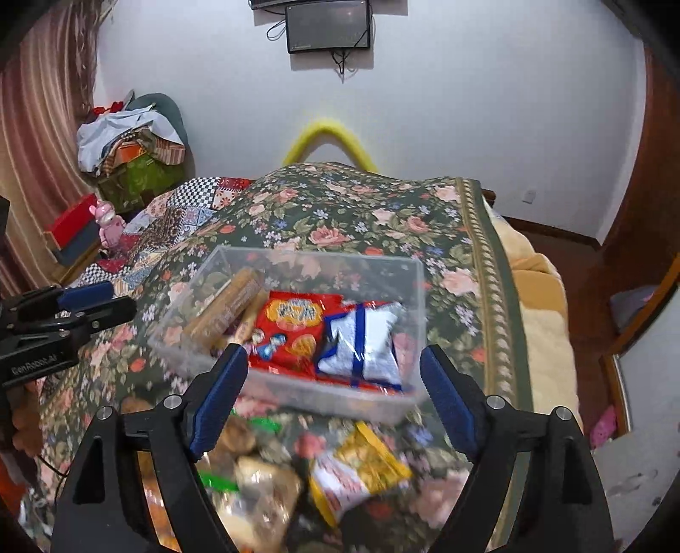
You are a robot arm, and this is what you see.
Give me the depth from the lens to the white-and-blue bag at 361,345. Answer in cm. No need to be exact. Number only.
23
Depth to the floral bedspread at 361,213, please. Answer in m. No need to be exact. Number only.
0.47
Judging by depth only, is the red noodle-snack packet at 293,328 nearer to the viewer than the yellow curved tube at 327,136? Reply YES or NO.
YES
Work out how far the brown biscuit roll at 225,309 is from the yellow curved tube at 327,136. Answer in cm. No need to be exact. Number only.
128
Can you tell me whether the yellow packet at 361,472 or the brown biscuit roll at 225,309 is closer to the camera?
yellow packet
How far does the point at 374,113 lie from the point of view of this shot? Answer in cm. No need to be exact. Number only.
113
